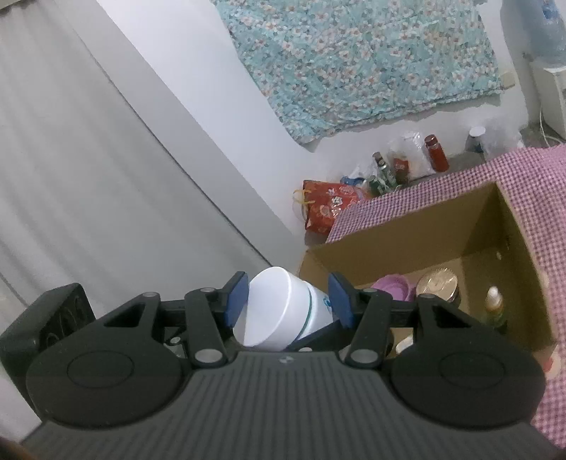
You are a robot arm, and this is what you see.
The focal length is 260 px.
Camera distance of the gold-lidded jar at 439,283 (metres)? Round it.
Roughly 0.32 meters.
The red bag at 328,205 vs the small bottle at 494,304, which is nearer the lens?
The small bottle.
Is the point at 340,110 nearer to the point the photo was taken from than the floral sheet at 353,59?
No.
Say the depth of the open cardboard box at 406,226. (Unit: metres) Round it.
Roughly 0.37 meters.
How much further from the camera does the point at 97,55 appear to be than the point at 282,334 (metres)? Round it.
Roughly 0.79 meters.
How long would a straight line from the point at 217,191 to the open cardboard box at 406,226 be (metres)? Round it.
Roughly 1.08 meters.
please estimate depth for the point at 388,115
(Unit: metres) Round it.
Roughly 1.31 meters.
